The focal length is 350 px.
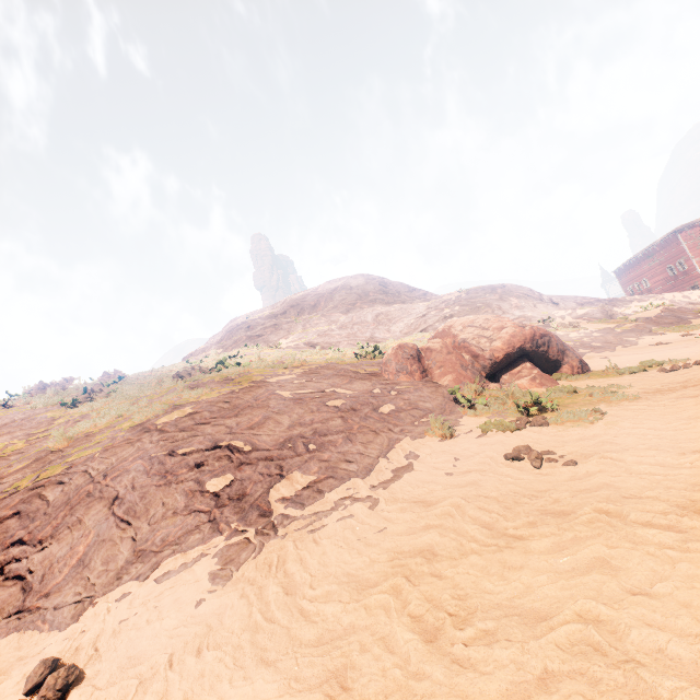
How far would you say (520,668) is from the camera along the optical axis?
75.1 inches

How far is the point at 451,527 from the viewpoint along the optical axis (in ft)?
11.9

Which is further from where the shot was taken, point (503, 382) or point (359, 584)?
point (503, 382)

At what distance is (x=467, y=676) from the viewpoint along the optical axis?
76.6 inches

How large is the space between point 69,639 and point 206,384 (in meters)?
6.04

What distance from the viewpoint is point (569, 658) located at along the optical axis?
1.84 m

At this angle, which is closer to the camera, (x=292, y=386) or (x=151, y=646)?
(x=151, y=646)

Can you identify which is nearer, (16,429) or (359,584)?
(359,584)

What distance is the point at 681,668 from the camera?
1614mm

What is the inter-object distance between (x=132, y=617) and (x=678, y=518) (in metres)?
4.90

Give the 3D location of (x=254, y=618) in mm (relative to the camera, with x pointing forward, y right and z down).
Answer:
(2994, -819, 2297)

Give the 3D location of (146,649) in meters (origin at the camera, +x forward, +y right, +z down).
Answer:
(2.98, -1.74, 2.55)

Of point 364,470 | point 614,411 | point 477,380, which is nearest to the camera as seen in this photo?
point 364,470

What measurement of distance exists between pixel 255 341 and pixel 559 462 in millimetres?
31213

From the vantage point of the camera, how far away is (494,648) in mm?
2061

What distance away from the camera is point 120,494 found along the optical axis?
507 cm

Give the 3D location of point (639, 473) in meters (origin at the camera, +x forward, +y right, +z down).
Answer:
(3.69, 3.05, 1.30)

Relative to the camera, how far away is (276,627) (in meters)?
2.85

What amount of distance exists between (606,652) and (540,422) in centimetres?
451

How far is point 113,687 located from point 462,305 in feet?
103

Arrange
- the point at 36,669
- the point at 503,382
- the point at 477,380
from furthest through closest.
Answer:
the point at 503,382, the point at 477,380, the point at 36,669

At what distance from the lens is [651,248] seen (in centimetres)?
5378

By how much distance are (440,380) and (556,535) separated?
6527 millimetres
